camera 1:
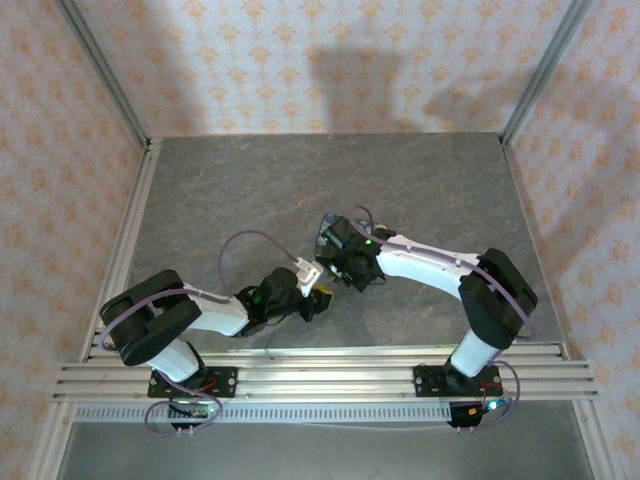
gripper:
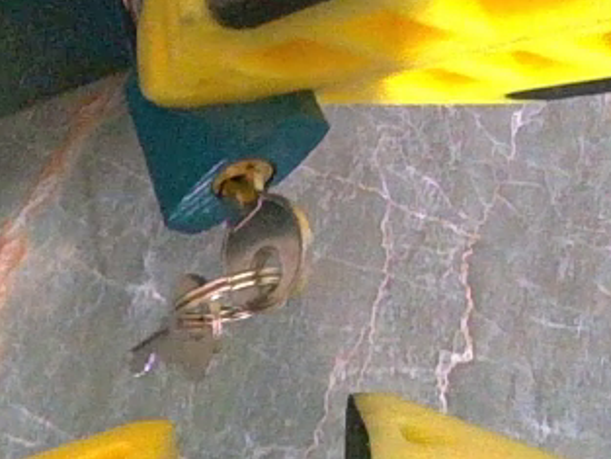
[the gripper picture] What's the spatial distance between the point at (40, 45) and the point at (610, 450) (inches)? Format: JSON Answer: {"answer_in": 5.1}
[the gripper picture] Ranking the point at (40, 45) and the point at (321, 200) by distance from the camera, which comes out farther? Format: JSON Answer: {"answer": "point at (321, 200)"}
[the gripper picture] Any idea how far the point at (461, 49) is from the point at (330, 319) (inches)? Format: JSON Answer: {"answer_in": 3.3}
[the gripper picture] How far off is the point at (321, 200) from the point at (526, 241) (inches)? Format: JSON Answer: {"answer_in": 1.9}
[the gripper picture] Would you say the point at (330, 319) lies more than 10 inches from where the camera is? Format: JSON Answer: {"answer": false}
